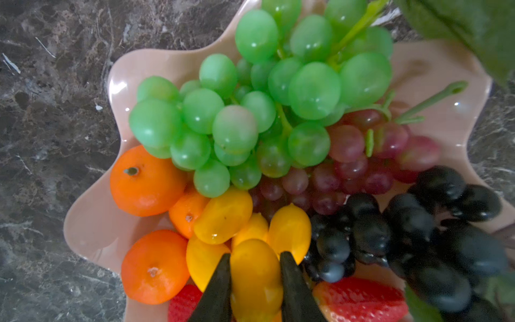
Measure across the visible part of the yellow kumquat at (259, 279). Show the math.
Real size ≈ 2.1 cm
Endpoints: (231, 280), (281, 279)
Size in pixels = sqrt((281 - 231)^2 + (280 - 279)^2) = 50 px
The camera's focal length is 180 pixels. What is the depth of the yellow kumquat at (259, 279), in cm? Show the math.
Distance from the camera = focal length * real size / size in pixels = 180 * 2.1 / 50 = 7.6 cm
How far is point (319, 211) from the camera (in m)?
0.13
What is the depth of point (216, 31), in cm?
16.1
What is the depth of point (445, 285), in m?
0.07
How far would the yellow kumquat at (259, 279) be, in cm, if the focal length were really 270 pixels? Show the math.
Distance from the camera = focal length * real size / size in pixels = 270 * 2.1 / 50 = 11.3 cm
